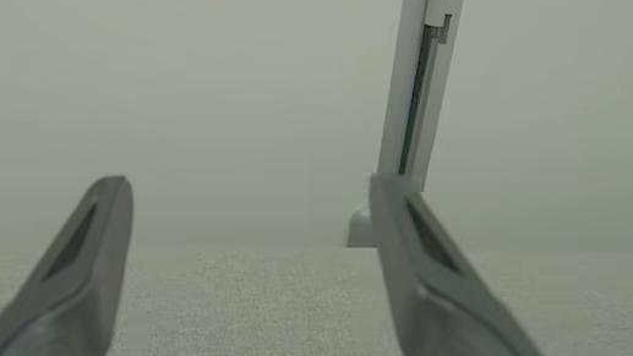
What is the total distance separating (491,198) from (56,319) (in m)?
0.784

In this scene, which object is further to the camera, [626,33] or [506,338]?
[626,33]

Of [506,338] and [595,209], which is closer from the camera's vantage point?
[506,338]

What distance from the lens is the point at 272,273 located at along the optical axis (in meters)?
0.433

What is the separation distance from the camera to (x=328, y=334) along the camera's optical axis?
367 mm

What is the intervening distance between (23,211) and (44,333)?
2.445 feet

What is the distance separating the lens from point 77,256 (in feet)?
0.277

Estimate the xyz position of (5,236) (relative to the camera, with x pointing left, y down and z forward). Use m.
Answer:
(0.401, 0.076, 0.746)

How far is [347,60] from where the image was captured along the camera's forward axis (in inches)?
28.28

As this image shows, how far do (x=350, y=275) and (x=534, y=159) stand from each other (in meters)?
0.449

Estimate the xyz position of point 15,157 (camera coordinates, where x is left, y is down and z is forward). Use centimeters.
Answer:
(36.7, -2.5, 70.4)

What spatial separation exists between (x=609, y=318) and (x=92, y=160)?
0.570m

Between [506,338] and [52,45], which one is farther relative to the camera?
[52,45]

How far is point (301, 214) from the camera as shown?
31.49 inches

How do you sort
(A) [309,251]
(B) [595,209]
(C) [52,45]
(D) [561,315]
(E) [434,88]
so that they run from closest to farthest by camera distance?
(D) [561,315]
(A) [309,251]
(C) [52,45]
(E) [434,88]
(B) [595,209]

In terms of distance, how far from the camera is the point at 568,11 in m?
0.715

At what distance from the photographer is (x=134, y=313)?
36.7cm

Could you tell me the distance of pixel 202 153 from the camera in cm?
74.0

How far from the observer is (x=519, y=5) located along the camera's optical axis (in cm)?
70.5

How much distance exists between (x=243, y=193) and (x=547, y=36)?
0.415 metres

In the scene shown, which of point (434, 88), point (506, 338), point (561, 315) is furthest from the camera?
point (434, 88)

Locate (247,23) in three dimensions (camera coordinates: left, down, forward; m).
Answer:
(0.079, -0.178, 0.681)

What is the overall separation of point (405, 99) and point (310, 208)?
7.36 inches
